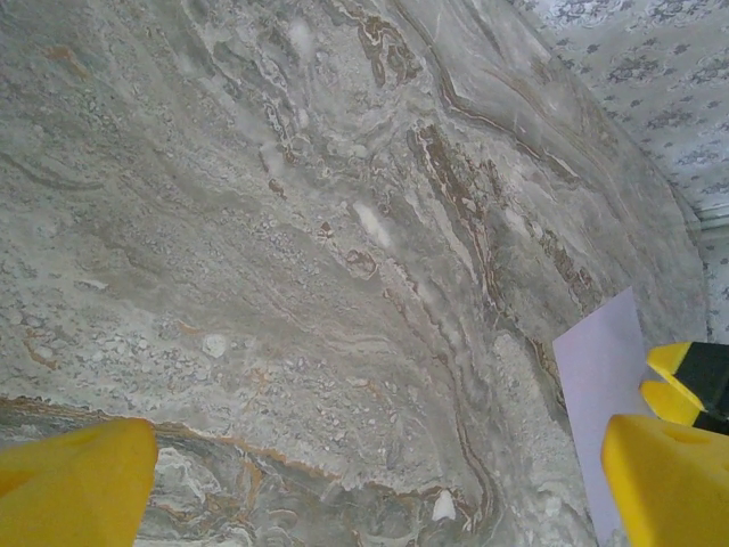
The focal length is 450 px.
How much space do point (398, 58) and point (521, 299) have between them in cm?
20.2

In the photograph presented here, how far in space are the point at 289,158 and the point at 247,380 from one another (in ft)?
0.370

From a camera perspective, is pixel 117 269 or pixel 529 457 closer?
pixel 117 269

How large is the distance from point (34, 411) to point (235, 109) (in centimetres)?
15.1

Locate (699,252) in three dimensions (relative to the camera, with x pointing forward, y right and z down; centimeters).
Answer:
(70.5, 52.6, -3.5)

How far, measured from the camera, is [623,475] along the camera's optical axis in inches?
3.39

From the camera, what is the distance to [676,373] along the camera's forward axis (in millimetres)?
382

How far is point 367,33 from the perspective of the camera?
279mm

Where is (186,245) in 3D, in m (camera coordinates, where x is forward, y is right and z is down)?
(0.193, -0.080, -0.012)

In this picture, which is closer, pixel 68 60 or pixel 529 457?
pixel 68 60

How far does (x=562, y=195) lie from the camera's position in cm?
42.3

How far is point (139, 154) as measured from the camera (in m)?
0.185

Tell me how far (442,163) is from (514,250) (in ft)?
0.325

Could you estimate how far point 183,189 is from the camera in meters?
0.196

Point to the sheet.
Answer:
[604, 389]

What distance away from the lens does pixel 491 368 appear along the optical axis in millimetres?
322

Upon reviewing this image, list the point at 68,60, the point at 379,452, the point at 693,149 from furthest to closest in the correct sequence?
1. the point at 693,149
2. the point at 379,452
3. the point at 68,60

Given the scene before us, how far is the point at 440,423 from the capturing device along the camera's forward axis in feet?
0.925
